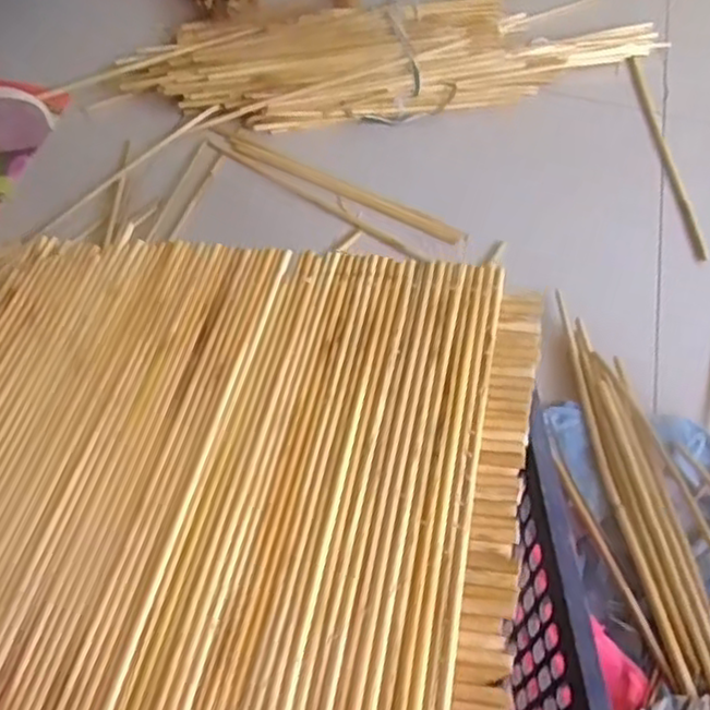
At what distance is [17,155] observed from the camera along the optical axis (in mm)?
1199

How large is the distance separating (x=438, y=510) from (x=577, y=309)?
28.24 inches

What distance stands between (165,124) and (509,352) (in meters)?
0.884

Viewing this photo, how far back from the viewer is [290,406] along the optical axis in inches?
22.03

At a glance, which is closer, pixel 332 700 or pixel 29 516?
pixel 332 700

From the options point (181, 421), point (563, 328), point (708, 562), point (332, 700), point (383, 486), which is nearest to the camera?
point (332, 700)

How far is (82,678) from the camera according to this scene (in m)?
0.449

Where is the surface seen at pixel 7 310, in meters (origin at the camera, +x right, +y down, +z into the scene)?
(-0.300, -0.039, 0.645)

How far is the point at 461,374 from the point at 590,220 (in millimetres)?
767

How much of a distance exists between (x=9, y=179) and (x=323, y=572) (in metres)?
0.967

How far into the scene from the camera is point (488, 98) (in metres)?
1.313

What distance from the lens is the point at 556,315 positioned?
40.68 inches

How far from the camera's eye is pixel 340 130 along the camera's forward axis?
4.204 feet

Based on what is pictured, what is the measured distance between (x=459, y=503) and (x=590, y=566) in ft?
1.309

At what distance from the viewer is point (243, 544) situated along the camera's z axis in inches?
19.47

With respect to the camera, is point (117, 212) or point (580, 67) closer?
point (117, 212)

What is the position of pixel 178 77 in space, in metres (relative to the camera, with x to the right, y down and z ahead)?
(-0.299, -0.469, 1.272)

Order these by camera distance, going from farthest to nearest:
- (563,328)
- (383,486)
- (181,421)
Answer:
(563,328) → (181,421) → (383,486)

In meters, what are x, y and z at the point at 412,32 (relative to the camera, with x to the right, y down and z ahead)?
(0.099, -0.553, 1.296)

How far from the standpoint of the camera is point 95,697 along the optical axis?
442mm

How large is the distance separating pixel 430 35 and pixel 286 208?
42.5cm

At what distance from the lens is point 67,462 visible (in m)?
0.546
